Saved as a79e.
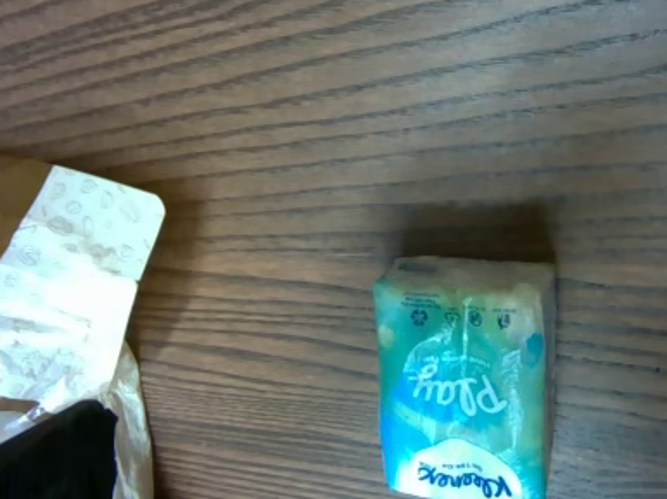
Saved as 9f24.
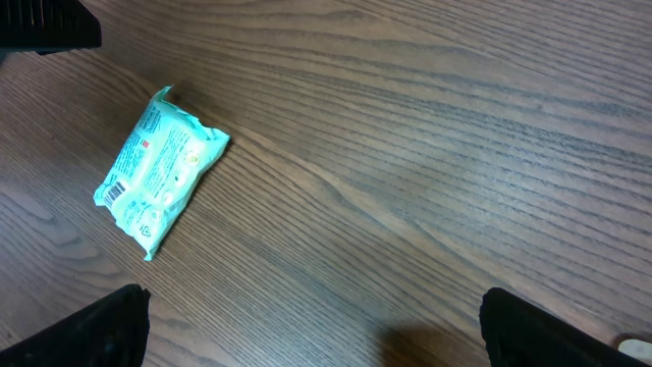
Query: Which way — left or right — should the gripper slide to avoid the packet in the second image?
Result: right
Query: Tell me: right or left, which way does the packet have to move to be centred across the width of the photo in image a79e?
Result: left
